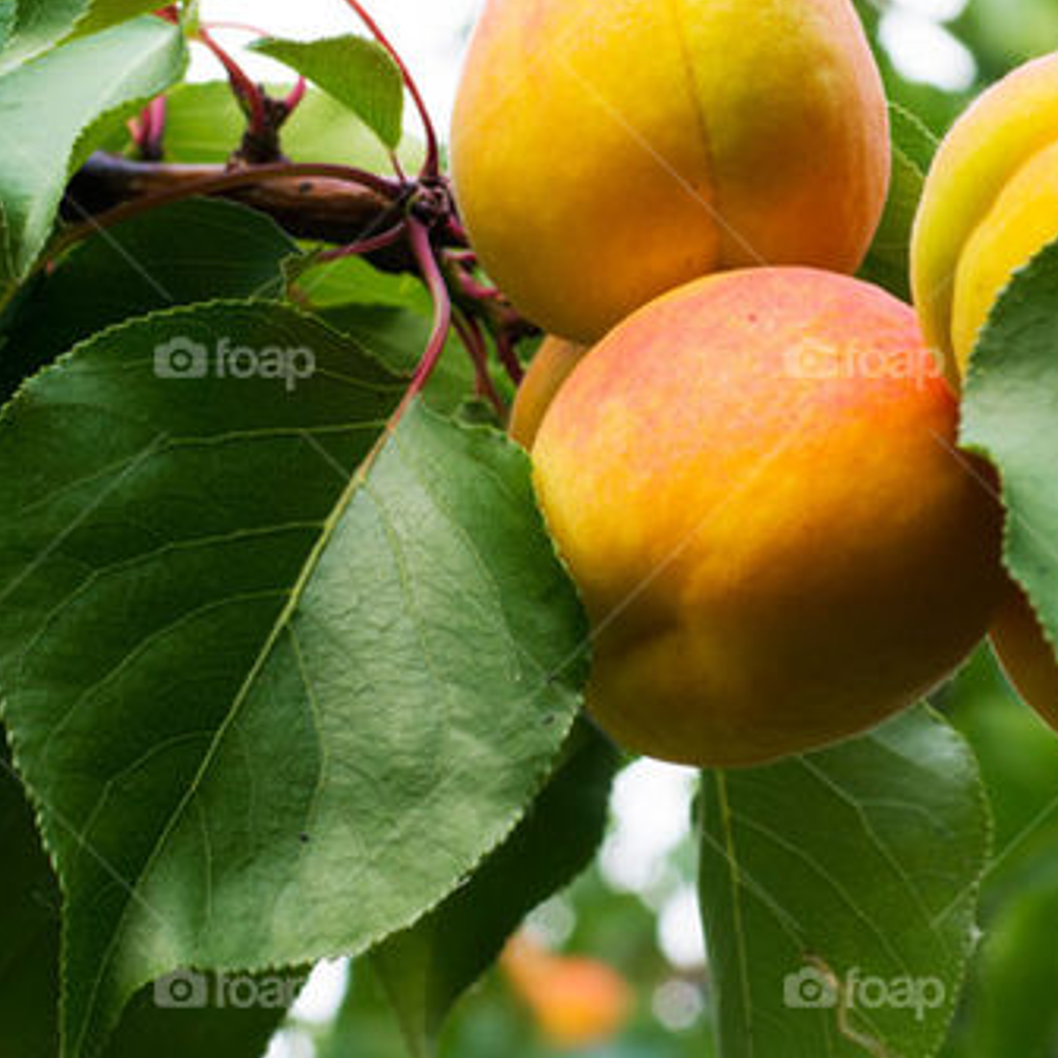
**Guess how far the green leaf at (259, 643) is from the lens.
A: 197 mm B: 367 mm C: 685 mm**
B

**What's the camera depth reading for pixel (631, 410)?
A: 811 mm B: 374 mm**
B

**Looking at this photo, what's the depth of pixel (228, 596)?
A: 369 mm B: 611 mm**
A

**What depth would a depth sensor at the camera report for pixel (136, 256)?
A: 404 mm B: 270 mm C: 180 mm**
A

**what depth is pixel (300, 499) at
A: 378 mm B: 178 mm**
A

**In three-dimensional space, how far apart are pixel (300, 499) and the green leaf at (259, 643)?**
18 mm.

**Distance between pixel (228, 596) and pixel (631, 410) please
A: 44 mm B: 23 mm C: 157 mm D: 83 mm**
A

